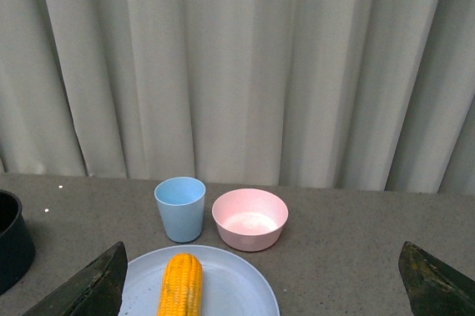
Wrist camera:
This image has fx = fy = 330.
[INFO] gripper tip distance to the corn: 29.2 cm.
